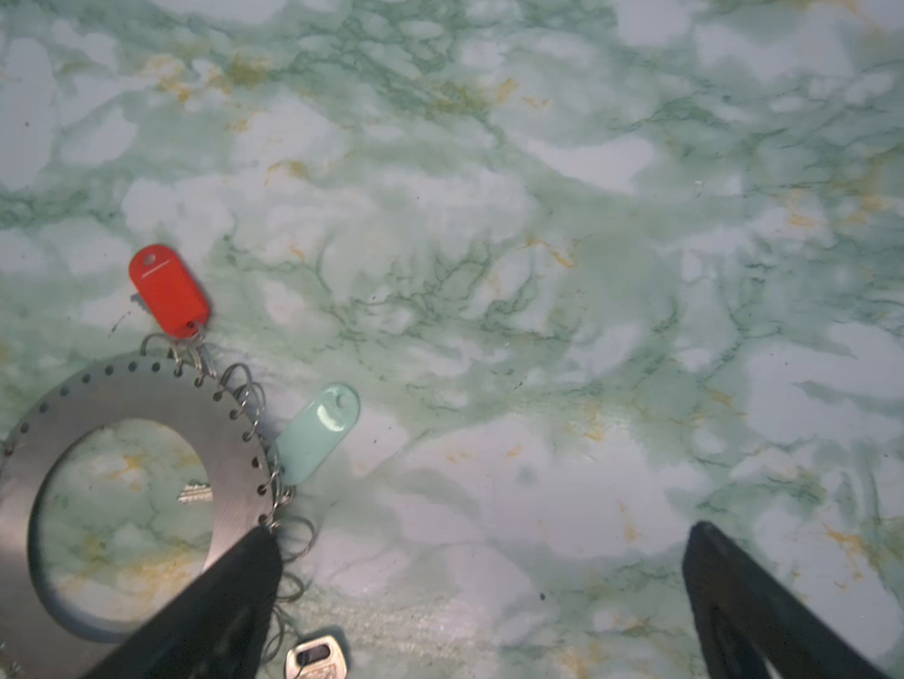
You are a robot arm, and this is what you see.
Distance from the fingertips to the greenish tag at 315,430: 5 inches.
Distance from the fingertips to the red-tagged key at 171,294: 8 inches.
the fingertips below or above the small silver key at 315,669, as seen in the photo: Above.
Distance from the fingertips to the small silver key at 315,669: 6 inches.
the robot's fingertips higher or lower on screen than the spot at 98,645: Higher.
